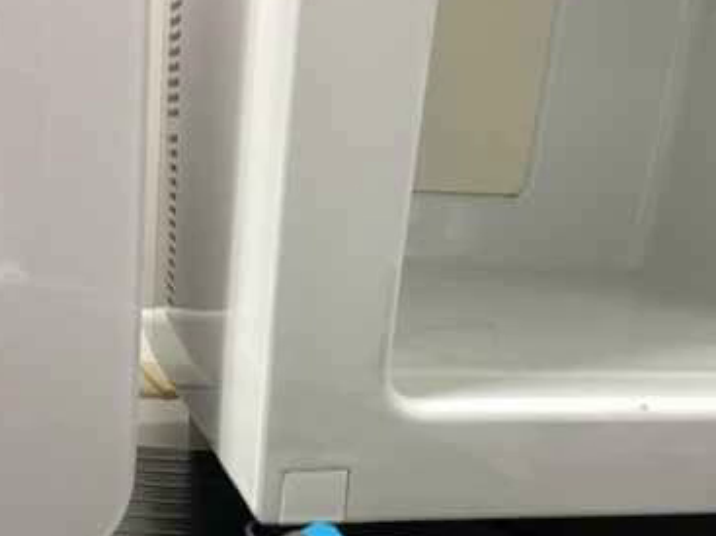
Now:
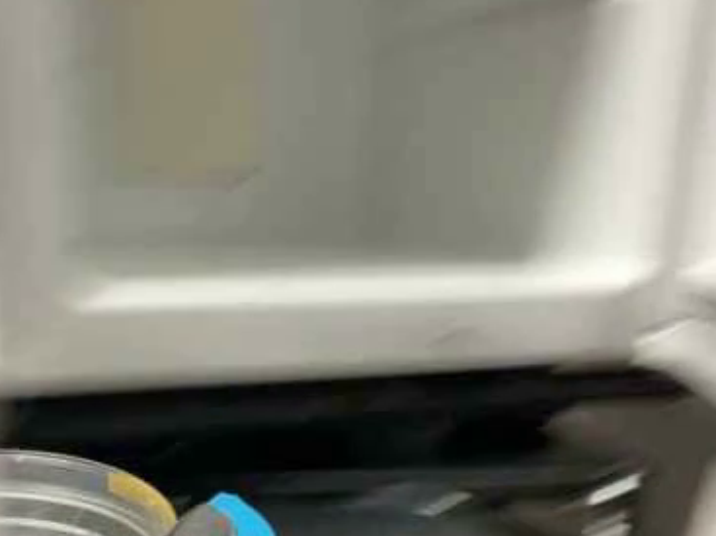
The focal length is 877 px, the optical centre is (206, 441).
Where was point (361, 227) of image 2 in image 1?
[666, 267]
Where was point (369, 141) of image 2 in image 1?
[691, 164]
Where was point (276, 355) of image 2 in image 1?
[648, 486]
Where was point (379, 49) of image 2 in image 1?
out of view
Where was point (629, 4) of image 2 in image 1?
out of view
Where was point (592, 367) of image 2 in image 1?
out of view
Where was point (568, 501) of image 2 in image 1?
out of view
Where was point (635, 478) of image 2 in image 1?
out of view
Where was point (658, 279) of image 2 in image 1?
out of view
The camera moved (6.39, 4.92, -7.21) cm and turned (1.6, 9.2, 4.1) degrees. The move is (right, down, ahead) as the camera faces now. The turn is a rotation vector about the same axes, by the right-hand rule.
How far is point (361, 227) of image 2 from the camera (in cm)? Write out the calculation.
Match in image 1: (666, 267)
Lens distortion: small
Corrected for the turn = (666, 267) rotated by (-1.6, -9.2, -4.1) degrees = (486, 278)
Disparity in x = 486 - 361 = 125 px
Pixels from centre = 486 - 206 = 280 px
Depth = (focal length * move right - pixels from centre * move ahead) / disparity = (877 * 6.39 - 280 * (-7.21)) / 125 = (5604.03 - (-2018.8)) / 125 = 7622.83 / 125 = 61.0 cm
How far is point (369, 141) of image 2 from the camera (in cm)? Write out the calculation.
Match in image 1: (691, 164)
Lens distortion: small
Corrected for the turn = (691, 164) rotated by (-1.6, -9.2, -4.1) degrees = (500, 182)
Disparity in x = 500 - 369 = 131 px
Pixels from centre = 500 - 206 = 294 px
Depth = (focal length * move right - pixels from centre * move ahead) / disparity = (877 * 6.39 - 294 * (-7.21)) / 131 = (5604.03 - (-2119.74)) / 131 = 7723.77 / 131 = 59.0 cm
